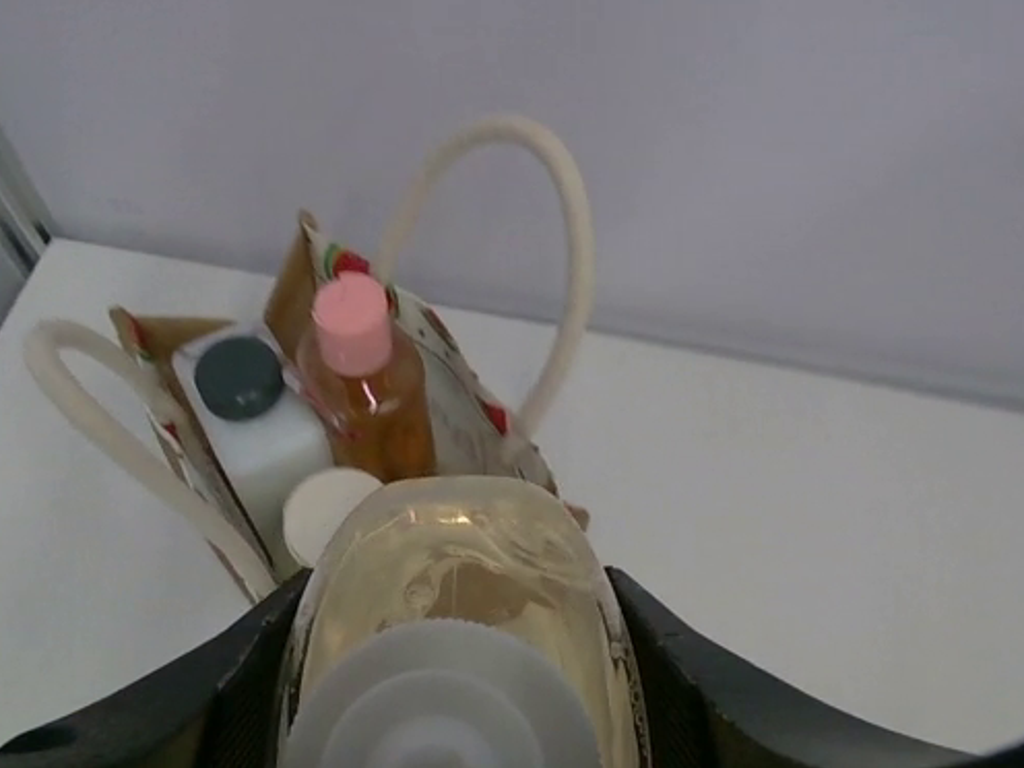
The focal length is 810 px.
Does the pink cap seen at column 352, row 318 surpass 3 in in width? No.
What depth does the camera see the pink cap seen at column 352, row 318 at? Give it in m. The depth is 0.319 m.
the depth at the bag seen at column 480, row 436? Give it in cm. The camera is 36.2 cm from the bag seen at column 480, row 436.
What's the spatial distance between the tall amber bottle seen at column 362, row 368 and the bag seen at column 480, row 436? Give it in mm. Roughly 63 mm in a straight line.
